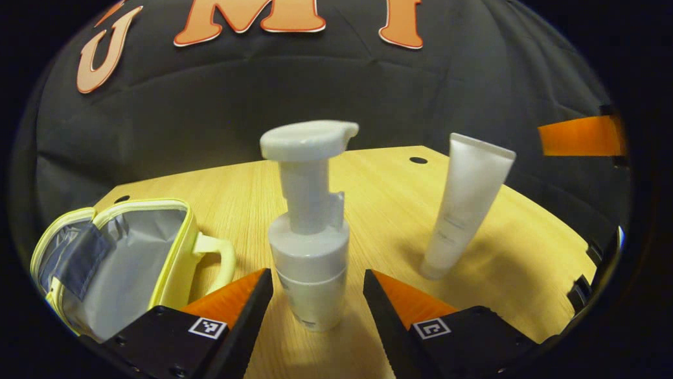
How far does the spot at pixel <380, 315> lie from the point of view of this shot? Tell me briefly. Answer: About 98 mm from the camera.
Camera-to-spot at pixel <401, 256> range? Tell me briefly. Answer: Estimated at 258 mm.
Next, the distance between the spot at pixel <245, 143> and the spot at pixel <294, 131>. Tell me briefly. Answer: That's roughly 496 mm.
